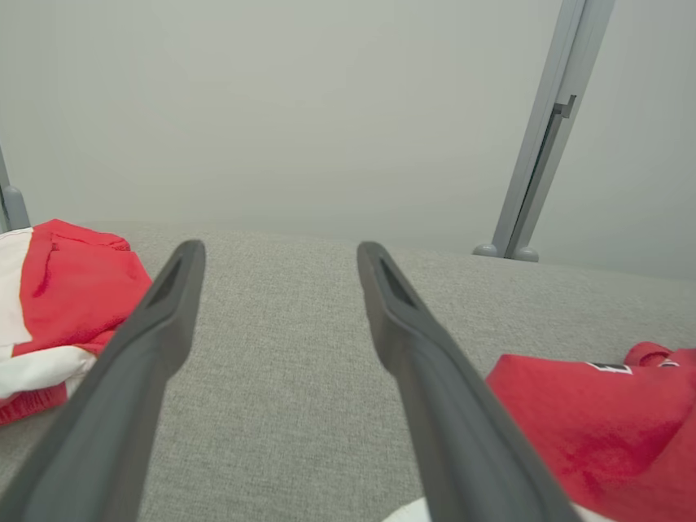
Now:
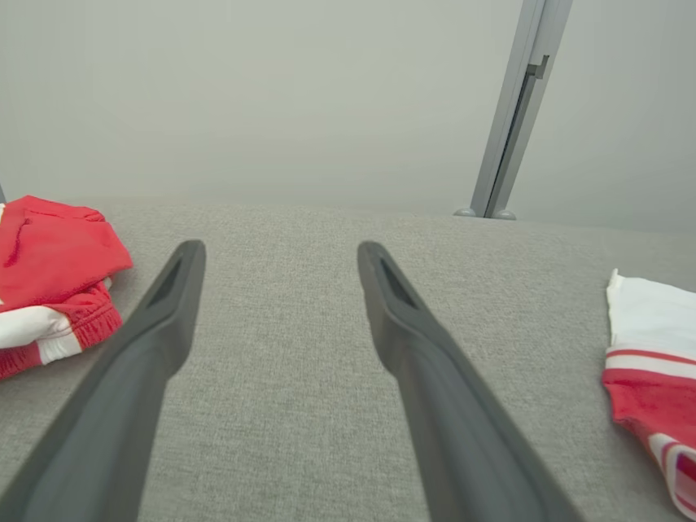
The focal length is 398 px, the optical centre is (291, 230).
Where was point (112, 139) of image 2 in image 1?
[136, 161]
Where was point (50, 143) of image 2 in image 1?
[75, 162]
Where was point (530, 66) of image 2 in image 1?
[556, 105]
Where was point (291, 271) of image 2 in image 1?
[317, 311]
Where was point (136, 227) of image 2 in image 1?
[160, 256]
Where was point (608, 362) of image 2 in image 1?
hidden
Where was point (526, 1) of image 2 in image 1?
[554, 41]
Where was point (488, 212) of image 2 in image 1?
[509, 250]
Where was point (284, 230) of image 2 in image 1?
[308, 265]
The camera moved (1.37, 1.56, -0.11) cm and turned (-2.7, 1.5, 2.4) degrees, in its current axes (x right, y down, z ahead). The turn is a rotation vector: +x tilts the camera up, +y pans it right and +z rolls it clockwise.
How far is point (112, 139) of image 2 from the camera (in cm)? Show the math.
In image 1: (136, 161)
Lens distortion: small
With the camera's turn undone = (136, 161) rotated by (2.7, -1.5, -2.4) degrees = (119, 148)
Shift in y = 148 - 139 = 9 px, too small to triangulate
Estimated depth ~ 73.5 cm
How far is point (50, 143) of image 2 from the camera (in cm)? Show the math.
In image 1: (75, 162)
Lens distortion: small
With the camera's turn undone = (75, 162) rotated by (2.7, -1.5, -2.4) degrees = (56, 151)
Shift in y = 151 - 143 = 8 px, too small to triangulate
Estimated depth ~ 75.7 cm
